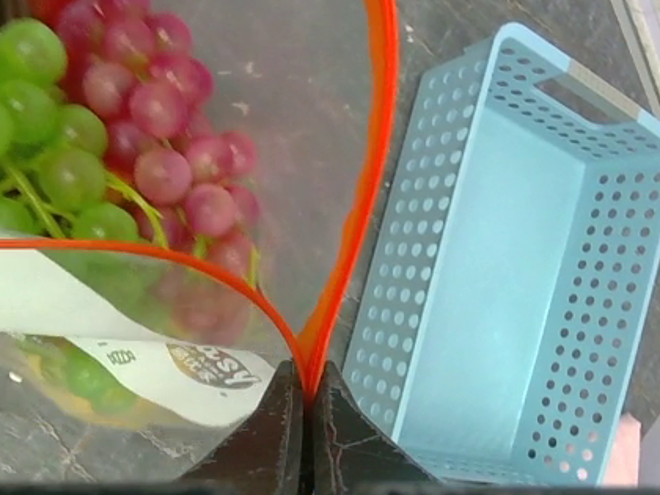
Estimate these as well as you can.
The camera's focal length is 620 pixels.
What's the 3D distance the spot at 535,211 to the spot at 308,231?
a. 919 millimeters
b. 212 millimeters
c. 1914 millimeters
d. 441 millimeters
b
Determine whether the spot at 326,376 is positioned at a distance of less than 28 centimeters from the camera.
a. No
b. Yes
b
